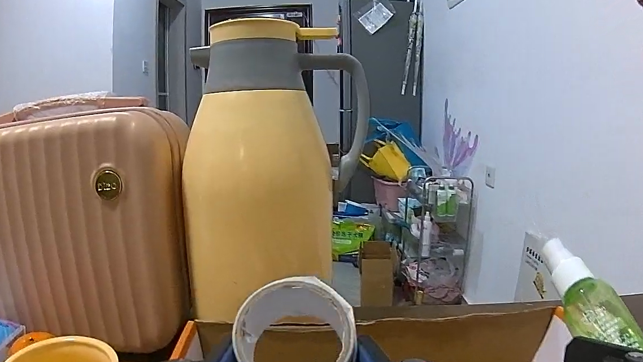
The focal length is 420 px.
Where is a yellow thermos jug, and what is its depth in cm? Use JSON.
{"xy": [257, 179], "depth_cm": 33.5}
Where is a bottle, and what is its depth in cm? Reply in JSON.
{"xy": [594, 309], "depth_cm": 15.9}
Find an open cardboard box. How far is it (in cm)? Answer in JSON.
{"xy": [440, 332], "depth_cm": 33.4}
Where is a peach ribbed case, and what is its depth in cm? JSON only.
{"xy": [57, 231], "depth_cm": 33.7}
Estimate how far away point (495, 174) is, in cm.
161.6
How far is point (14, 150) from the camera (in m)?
0.31
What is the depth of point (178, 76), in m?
3.70
